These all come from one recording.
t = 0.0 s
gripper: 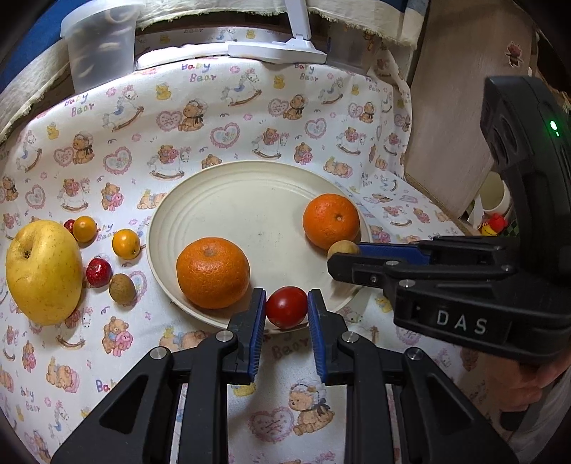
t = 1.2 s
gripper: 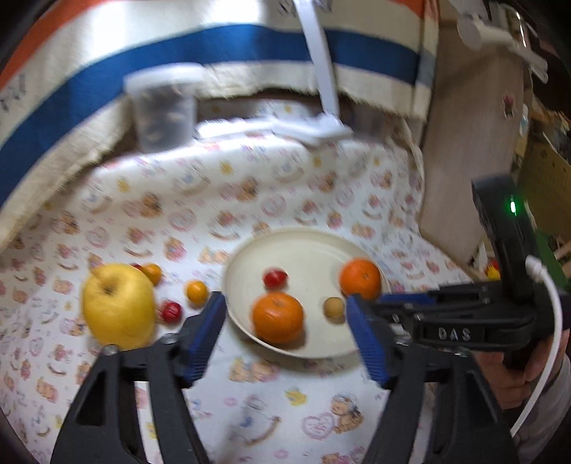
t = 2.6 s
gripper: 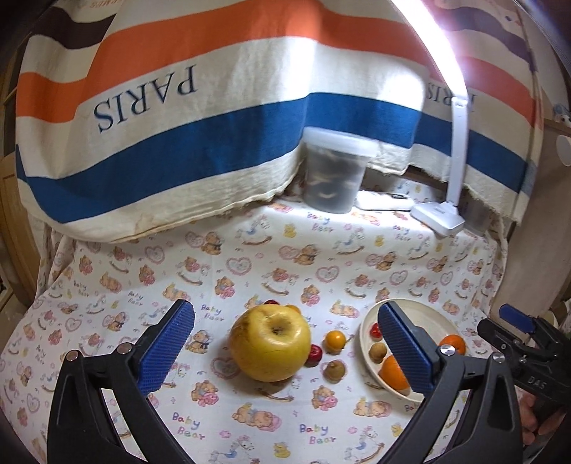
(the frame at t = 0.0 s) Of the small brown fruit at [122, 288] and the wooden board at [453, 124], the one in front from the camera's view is the small brown fruit.
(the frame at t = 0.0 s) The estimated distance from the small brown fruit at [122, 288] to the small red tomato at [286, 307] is 125 mm.
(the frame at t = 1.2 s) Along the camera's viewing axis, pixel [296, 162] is 294 mm out.
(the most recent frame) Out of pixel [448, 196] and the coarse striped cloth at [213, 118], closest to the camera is the coarse striped cloth at [213, 118].
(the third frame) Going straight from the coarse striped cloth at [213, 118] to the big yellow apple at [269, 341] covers 229 mm.
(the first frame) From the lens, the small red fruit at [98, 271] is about 134 mm away.
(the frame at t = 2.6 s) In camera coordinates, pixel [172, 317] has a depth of 88 mm.
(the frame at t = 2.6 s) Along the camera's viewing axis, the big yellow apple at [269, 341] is 191 mm out.
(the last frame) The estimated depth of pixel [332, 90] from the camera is 268 mm.
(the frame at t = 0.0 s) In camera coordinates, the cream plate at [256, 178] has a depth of 246 mm.
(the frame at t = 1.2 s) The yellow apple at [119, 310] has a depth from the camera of 140 mm.
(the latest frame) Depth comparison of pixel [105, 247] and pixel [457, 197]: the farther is pixel [457, 197].
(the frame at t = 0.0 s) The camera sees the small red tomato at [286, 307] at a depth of 115 mm.
